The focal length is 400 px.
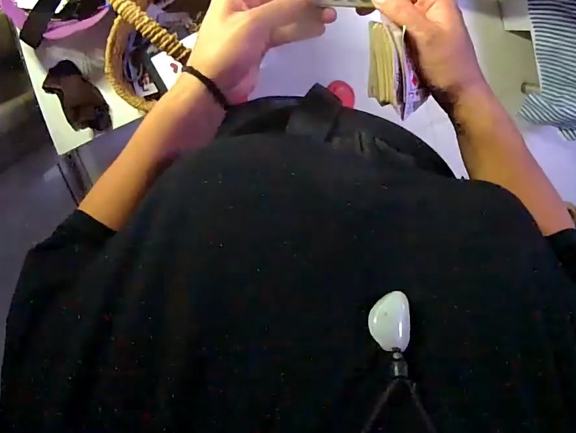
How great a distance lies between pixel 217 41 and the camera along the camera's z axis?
10.37 inches

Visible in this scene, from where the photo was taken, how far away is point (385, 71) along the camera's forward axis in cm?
26.2

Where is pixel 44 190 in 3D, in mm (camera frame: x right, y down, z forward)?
(-735, -61, 1043)

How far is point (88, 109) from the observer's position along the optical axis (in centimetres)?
62.9

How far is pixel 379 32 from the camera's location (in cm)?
25.8

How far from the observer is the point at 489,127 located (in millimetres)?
275

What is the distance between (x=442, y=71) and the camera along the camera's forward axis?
0.864ft

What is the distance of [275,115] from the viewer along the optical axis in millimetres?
302

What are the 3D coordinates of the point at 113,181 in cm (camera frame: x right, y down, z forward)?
(-13.9, -2.5, 29.7)

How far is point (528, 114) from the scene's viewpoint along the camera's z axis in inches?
49.52

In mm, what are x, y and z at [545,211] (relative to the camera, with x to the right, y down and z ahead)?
(214, -1, 288)

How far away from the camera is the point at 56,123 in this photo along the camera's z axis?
625 mm
